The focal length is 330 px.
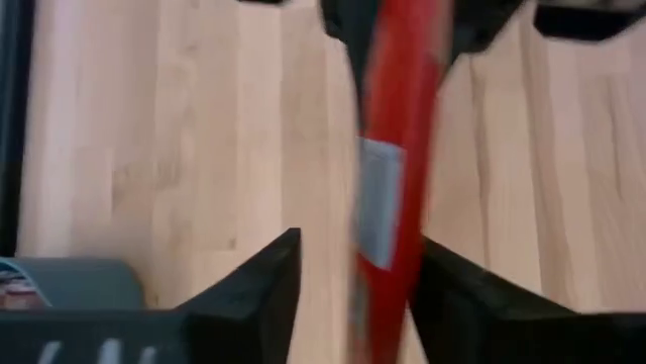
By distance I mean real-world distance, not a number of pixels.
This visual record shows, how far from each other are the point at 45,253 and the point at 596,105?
57.1 cm

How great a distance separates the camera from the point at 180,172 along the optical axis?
0.34 m

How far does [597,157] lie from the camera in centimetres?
28.9

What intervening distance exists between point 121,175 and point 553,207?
0.43m

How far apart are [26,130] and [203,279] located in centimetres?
27.3

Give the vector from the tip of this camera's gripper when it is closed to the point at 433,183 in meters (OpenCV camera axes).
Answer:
(0.091, -0.021, 0.197)

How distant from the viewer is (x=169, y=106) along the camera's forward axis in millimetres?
349

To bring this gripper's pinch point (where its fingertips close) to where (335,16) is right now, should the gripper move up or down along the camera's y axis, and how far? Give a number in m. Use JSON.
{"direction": "up", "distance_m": 0.083}

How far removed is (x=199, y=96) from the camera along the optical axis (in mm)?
346

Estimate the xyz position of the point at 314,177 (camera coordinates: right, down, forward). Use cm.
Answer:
(-1.1, -0.8, 32.2)

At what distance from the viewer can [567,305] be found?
282 mm

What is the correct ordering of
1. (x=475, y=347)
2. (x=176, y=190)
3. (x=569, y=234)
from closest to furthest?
(x=475, y=347) < (x=569, y=234) < (x=176, y=190)

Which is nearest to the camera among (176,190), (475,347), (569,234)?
(475,347)

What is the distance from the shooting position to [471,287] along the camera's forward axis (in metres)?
0.07

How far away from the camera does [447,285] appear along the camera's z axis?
74 mm

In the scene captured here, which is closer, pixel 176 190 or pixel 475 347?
pixel 475 347

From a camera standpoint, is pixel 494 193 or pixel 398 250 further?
pixel 494 193

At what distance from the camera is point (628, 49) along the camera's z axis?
29.3cm

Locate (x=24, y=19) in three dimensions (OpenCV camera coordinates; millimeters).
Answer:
(-352, -194, 381)

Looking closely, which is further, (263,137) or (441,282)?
(263,137)

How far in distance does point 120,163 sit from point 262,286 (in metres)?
0.36

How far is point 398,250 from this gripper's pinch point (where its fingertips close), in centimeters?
3.5

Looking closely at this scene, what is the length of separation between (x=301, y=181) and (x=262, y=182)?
0.128ft

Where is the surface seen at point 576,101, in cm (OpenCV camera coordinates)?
(22.9, -7.6, 29.5)

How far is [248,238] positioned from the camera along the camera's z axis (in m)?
0.33

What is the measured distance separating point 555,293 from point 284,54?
340 mm

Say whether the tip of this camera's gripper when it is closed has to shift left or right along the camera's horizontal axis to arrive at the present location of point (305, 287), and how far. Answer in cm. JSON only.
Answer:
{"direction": "left", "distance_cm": 2.9}
